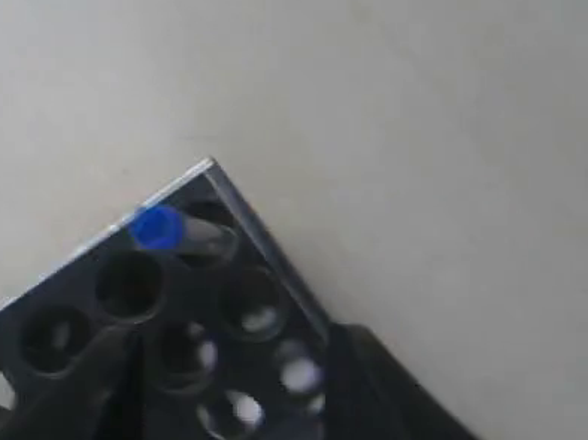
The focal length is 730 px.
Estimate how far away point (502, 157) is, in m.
0.310
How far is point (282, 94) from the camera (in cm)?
31.5
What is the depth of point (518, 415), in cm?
29.5
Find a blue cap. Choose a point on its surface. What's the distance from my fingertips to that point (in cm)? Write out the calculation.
Where the fingertips would meet: at (236, 377), depth ≈ 12.0 cm
Blue cap: at (157, 228), depth ≈ 18.4 cm
Ahead = object depth - fingertip depth = 18.4 - 12.0 = 6.4 cm
Right of the fingertips ≈ -2.0 cm
Down from the fingertips ≈ -2.0 cm
Total distance = sqrt(ahead^2 + right^2 + down^2) = sqrt(6.4^2 + (-2.0)^2 + (-2.0)^2) = 7.0 cm
